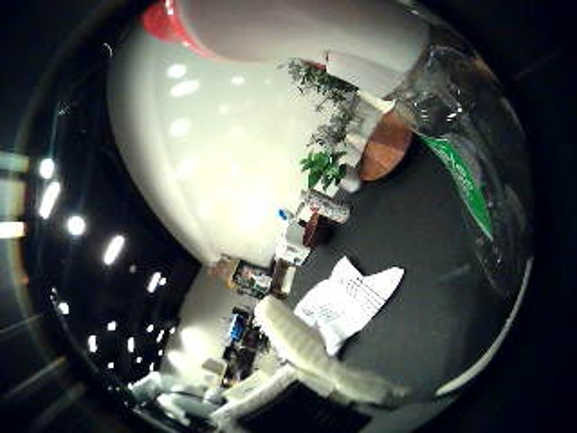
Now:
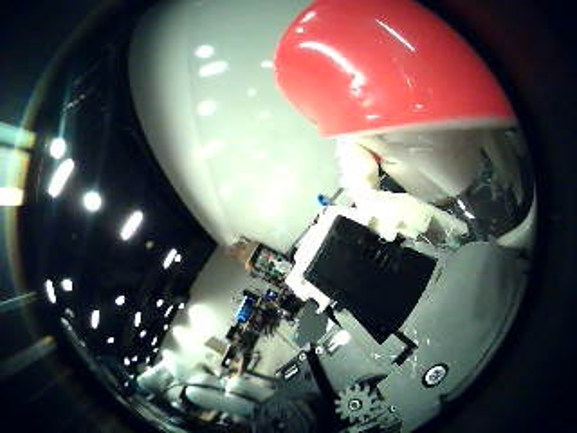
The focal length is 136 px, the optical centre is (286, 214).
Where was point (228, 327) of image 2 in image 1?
[222, 348]
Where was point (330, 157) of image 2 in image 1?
[290, 172]
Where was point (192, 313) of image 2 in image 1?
[184, 336]
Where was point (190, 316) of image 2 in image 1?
[183, 340]
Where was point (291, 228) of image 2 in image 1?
[267, 242]
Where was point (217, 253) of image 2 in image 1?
[201, 273]
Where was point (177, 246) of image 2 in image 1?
[160, 269]
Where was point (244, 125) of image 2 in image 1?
[208, 147]
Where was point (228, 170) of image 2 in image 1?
[200, 190]
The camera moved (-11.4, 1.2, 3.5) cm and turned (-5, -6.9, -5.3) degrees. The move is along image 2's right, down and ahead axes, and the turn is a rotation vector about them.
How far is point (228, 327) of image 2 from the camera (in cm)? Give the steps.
Same point in image 1: (222, 348)
Lens distortion: too large to triangulate
Depth by eye ≈ 407.0 cm
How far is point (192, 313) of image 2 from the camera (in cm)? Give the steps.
Same point in image 1: (184, 336)
Lens distortion: too large to triangulate
Depth by eye ≈ 418.4 cm
